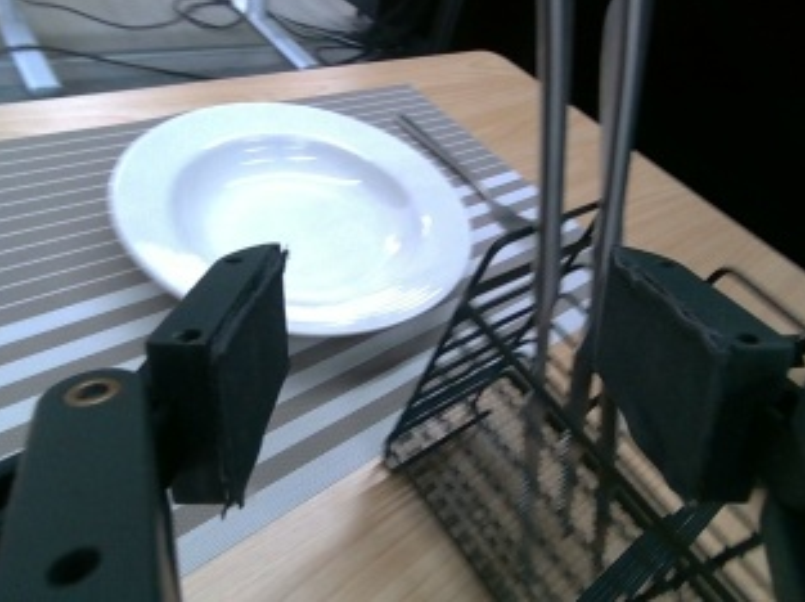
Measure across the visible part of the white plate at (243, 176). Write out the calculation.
True span ≈ 20.4 cm
Edges: (122, 159), (461, 272)
Apparent span = √((461 − 122)² + (272 − 159)²) = 357 px
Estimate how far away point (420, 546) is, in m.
0.25
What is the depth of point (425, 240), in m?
0.35
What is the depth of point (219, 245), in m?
0.33
